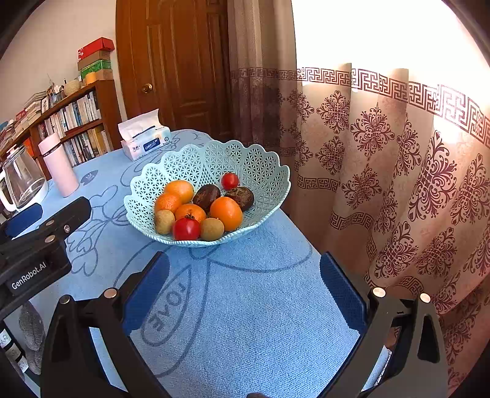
The real width of the brownish-green round fruit seen at <211, 227> is roughly 0.024 m.
Looking at the brown fruit seen at <242, 195> and the small red tomato seen at <186, 228>, the one further back is the brown fruit.
Looking at the brownish-green round fruit seen at <211, 227> and the mint lattice fruit basket seen at <257, 167>, what sits nearer the lens is the brownish-green round fruit.
